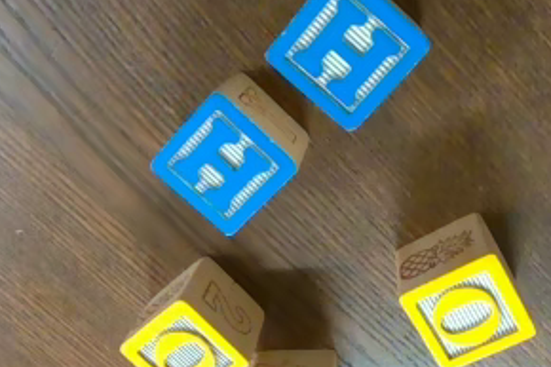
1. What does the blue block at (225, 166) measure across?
approximately 3.0cm
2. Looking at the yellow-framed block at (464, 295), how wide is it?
approximately 2.9cm
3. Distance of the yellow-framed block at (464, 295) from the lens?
approximately 17.5cm
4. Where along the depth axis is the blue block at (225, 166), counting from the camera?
approximately 16.6cm
